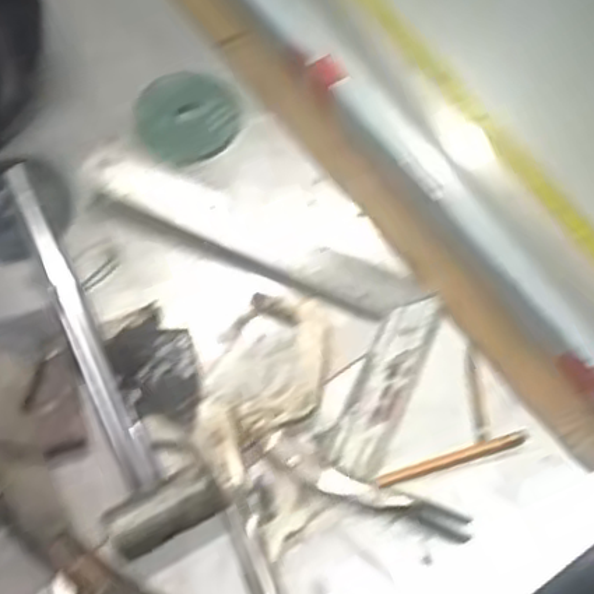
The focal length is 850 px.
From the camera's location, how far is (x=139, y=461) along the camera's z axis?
57.8 centimetres

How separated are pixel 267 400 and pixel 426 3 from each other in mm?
405

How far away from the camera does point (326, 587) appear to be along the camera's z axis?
22.25 inches

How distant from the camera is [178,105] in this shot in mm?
718

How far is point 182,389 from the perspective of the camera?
2.012ft

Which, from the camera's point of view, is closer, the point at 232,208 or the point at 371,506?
the point at 371,506

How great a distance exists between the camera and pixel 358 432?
1.991 feet

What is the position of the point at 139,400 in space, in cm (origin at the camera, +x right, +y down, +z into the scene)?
(-11.1, 7.2, 59.4)

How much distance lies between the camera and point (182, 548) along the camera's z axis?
2.409ft

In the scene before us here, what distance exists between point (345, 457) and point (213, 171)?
25.0 cm

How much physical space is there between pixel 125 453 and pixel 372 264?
0.750 ft

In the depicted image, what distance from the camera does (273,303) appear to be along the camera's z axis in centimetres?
63.9

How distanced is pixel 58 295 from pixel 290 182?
0.667 ft

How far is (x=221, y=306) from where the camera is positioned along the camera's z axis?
0.66 m

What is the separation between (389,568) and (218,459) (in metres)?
0.13

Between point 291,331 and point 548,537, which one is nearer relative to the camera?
point 548,537

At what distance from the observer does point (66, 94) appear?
0.73m

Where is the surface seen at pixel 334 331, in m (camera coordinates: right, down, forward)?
(0.028, 0.026, 0.635)

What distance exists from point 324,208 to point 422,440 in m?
0.19

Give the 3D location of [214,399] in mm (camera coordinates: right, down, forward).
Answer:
(-59, 72, 607)

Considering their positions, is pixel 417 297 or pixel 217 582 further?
pixel 417 297
